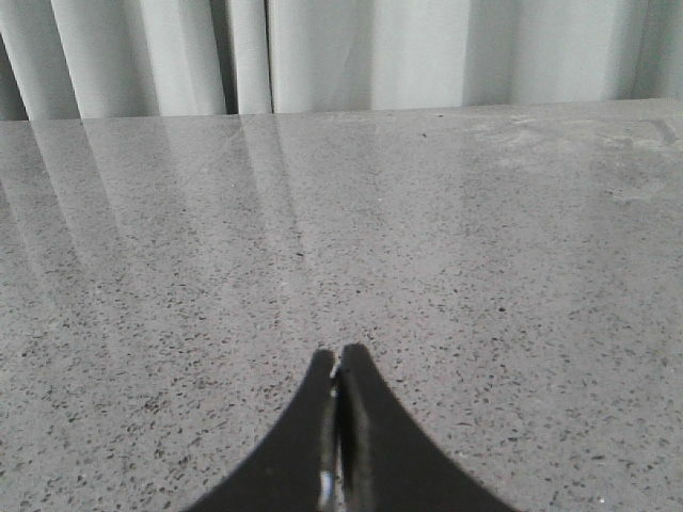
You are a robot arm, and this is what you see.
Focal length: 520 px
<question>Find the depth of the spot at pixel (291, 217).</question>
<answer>38 cm</answer>
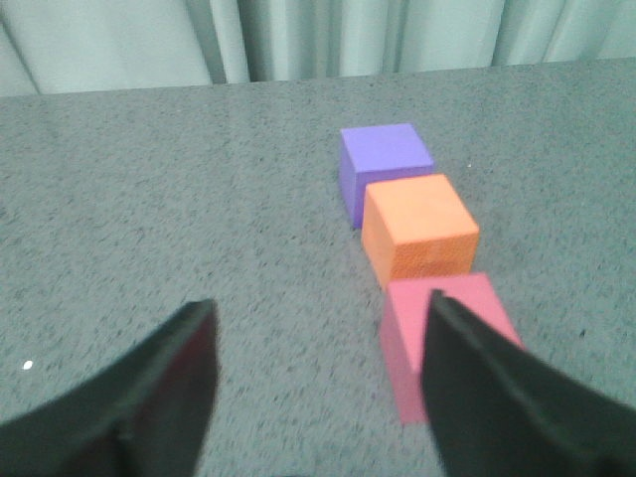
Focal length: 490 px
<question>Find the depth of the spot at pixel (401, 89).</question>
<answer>58 cm</answer>
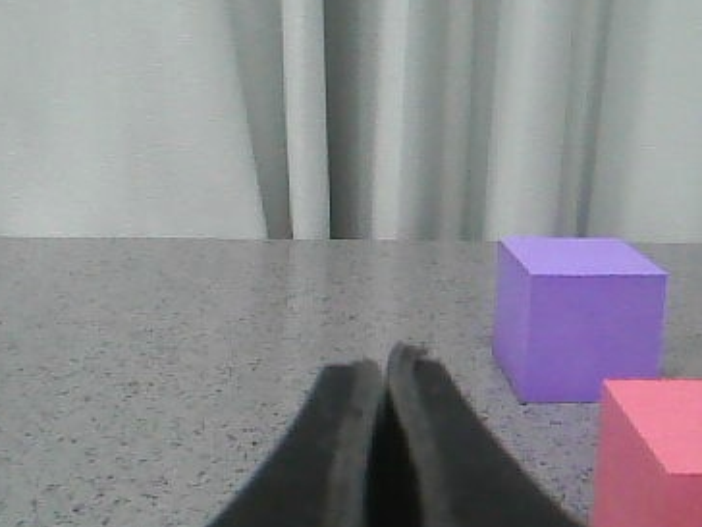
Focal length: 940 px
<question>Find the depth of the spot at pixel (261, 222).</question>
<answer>68 cm</answer>
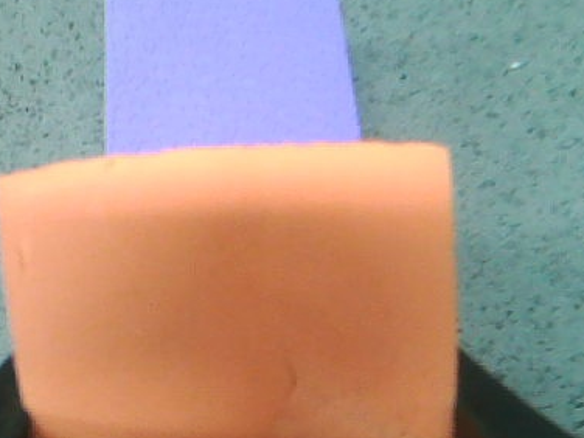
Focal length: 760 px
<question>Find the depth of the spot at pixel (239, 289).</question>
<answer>9 cm</answer>
